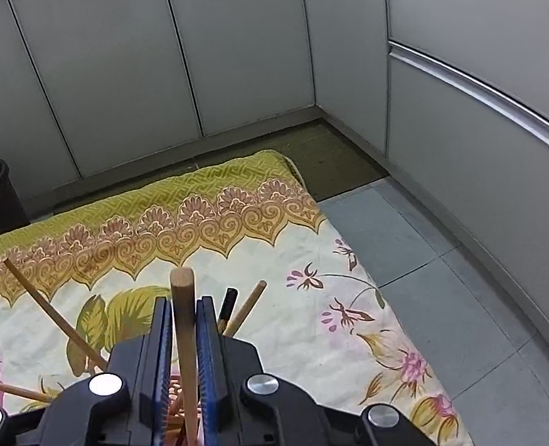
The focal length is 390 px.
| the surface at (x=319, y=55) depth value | 1110 millimeters |
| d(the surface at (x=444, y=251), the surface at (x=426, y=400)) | 607 millimeters |
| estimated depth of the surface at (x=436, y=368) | 658 millimeters |
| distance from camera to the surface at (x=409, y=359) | 359 millimeters |
